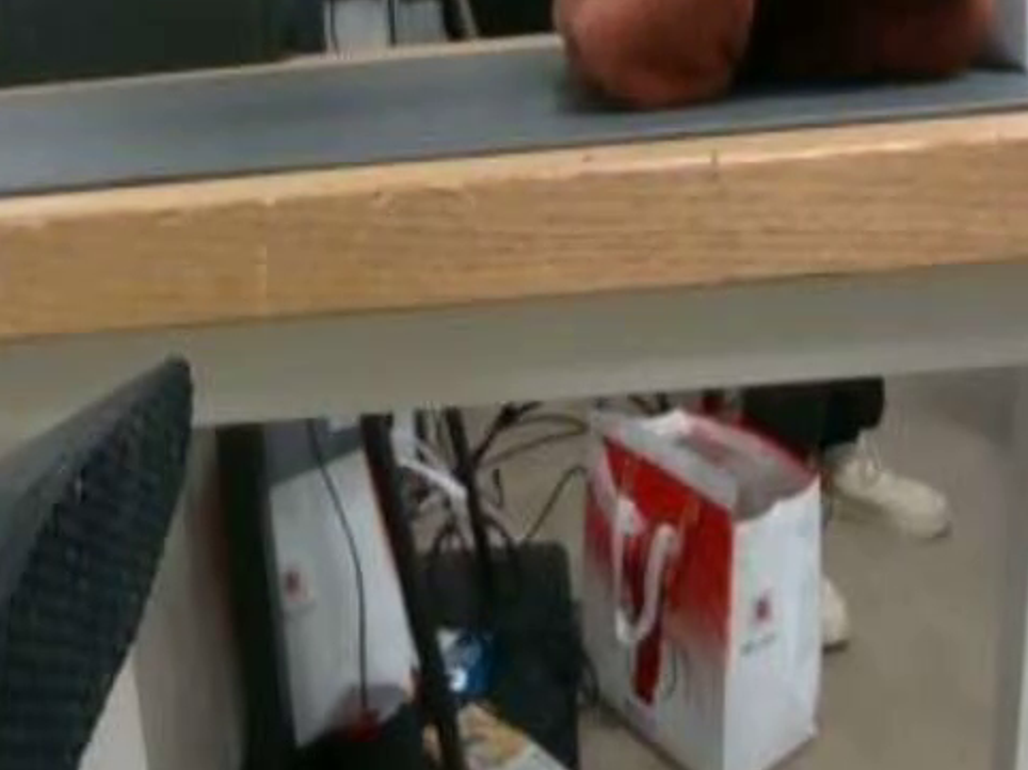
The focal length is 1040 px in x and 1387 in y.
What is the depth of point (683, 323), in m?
0.251
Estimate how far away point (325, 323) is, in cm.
25.3
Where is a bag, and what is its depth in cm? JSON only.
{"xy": [704, 517], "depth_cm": 128.3}
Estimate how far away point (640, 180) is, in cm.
23.6
